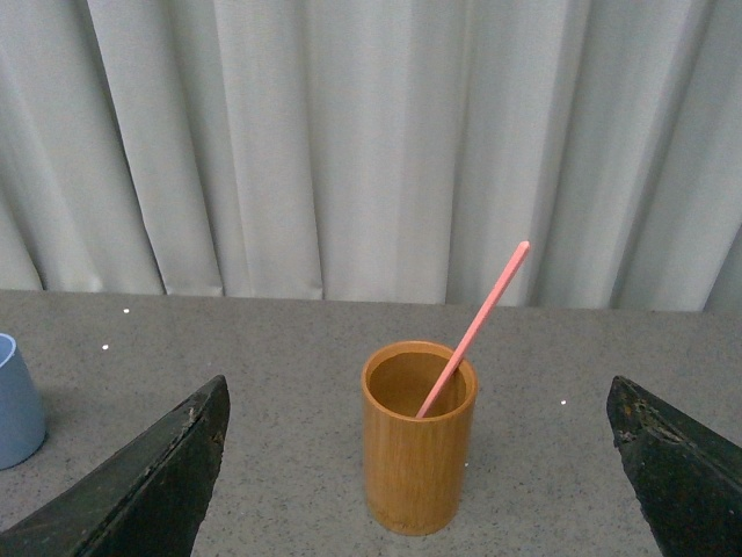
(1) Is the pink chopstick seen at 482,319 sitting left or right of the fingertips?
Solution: right
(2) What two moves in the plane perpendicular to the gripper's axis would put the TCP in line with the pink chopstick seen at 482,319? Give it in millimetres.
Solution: 69 millimetres right; 114 millimetres down
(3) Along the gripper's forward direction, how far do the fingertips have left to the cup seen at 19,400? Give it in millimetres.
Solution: 216 millimetres
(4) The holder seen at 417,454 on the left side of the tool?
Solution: no
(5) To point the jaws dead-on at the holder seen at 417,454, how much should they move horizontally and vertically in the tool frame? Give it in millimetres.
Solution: 23 millimetres right; 182 millimetres down
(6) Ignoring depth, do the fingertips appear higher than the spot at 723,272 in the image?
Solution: no
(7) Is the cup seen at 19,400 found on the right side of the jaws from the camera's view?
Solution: no
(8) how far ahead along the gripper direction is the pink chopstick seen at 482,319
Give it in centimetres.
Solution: 19.2 centimetres
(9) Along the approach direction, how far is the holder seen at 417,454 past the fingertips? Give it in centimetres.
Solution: 13.3 centimetres
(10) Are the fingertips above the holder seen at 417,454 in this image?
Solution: yes
